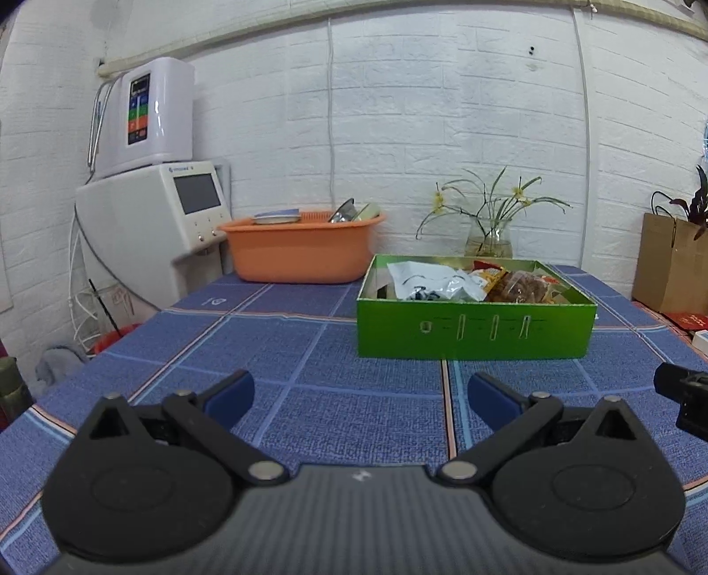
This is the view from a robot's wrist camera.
Is a green box visible? Yes or no?

Yes

